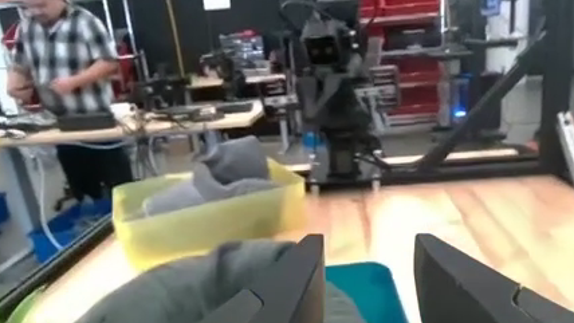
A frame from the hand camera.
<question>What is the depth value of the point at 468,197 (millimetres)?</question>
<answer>706 mm</answer>
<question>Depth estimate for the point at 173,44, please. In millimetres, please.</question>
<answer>5306 mm</answer>
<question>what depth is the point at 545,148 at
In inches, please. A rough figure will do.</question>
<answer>30 in</answer>
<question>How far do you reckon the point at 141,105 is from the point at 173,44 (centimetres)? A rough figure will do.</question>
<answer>266 cm</answer>
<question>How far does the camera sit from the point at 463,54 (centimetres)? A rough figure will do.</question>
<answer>490 cm</answer>
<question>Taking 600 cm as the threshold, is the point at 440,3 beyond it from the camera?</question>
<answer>No</answer>
